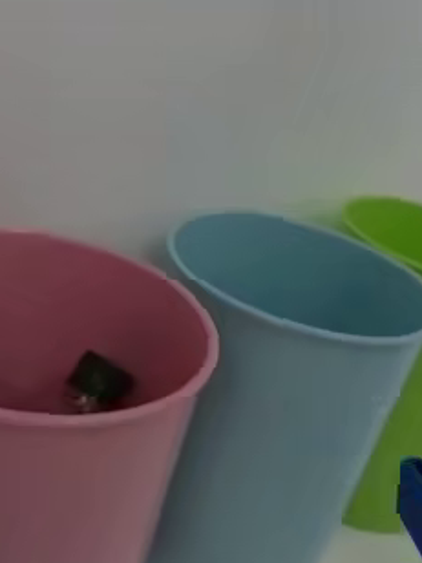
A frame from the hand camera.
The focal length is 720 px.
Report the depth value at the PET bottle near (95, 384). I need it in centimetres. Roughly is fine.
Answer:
40 cm.
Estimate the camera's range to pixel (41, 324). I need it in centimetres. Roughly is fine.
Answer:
40 cm.
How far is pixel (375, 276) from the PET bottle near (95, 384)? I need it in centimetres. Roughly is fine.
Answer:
20 cm.
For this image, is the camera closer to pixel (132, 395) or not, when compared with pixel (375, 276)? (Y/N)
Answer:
Y.
